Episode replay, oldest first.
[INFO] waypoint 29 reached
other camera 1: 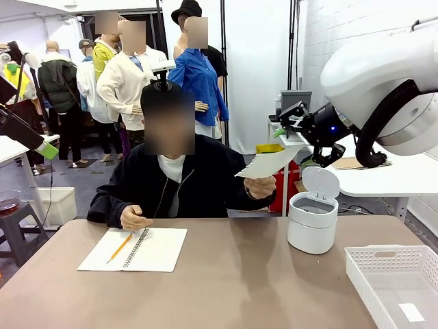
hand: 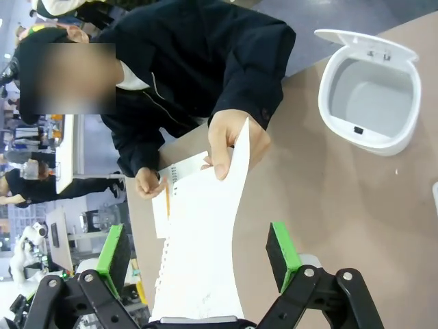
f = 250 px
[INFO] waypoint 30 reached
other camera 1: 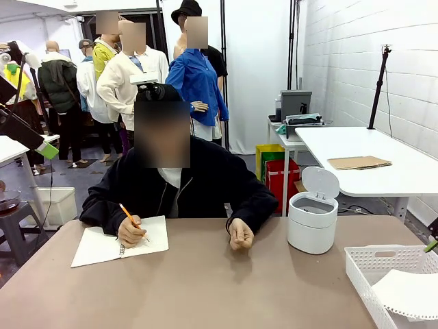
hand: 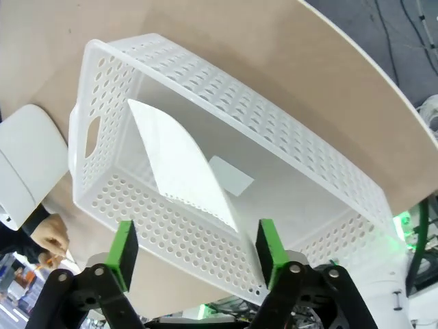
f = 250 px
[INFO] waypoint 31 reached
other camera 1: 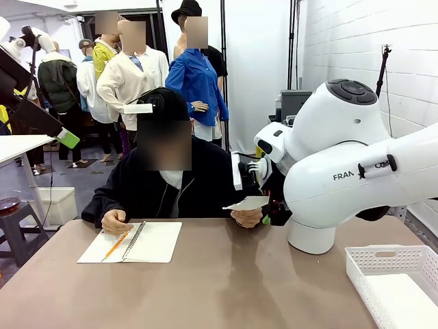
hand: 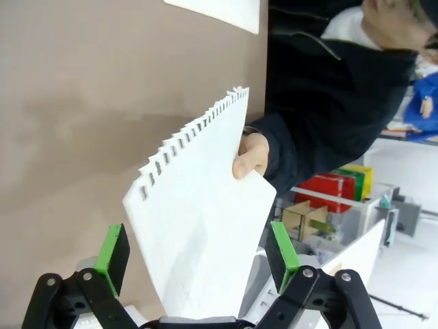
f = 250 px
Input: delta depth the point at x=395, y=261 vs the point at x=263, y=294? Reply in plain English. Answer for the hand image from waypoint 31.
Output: About 2.39 m further away.
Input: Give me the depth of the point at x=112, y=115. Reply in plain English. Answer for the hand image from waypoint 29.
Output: Depth: 0.69 m.
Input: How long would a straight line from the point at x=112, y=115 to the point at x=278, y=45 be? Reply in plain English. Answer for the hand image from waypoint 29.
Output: About 0.52 m, straight-line.
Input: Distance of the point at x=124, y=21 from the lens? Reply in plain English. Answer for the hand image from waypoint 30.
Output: The point at x=124, y=21 sits about 0.18 m away.
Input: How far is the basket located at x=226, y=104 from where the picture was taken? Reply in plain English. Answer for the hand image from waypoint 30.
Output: The depth is 0.15 m.
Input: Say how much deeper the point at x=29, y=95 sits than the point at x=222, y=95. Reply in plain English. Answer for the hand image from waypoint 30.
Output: It's 0.12 m deeper.
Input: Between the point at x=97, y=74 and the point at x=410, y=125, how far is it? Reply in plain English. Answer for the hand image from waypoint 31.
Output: approx 1.72 m
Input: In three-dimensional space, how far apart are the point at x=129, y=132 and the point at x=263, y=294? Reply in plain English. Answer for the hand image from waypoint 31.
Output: Around 0.33 m, point to point.
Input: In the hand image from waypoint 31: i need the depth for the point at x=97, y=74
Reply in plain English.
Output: Roughly 0.28 m from the viewpoint.
